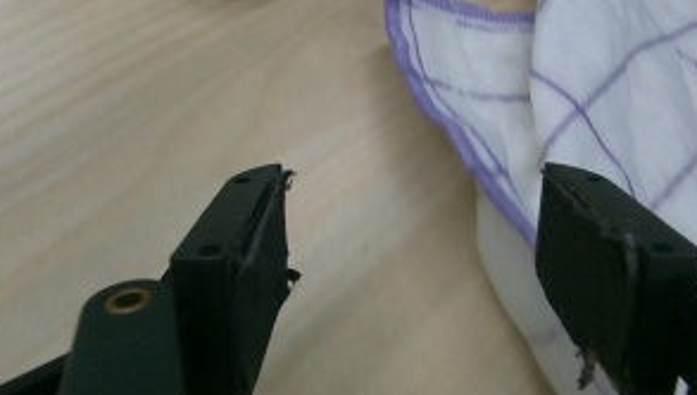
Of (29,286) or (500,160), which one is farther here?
(500,160)

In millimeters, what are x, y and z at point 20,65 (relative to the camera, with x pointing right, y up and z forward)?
(-106, 43, 167)

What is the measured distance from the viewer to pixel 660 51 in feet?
0.70

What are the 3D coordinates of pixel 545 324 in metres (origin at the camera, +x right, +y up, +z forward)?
(0.057, -0.037, 0.149)

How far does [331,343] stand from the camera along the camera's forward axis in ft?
0.47

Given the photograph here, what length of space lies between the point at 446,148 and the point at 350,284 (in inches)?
2.33

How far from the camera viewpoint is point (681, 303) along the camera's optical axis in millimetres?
68

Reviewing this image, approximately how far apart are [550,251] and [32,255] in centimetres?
13.0

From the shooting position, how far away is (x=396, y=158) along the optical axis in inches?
6.73

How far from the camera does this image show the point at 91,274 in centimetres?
14.1

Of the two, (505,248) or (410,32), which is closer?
(505,248)

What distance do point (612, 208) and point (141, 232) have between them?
0.399ft

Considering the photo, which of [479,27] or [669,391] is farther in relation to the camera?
[479,27]

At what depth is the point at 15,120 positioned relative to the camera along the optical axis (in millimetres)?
158

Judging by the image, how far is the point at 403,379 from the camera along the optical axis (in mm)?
140

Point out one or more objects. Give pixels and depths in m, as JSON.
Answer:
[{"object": "cloth", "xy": [688, 79], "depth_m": 0.209}]

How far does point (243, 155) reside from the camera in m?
0.16

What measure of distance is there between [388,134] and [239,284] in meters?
0.11
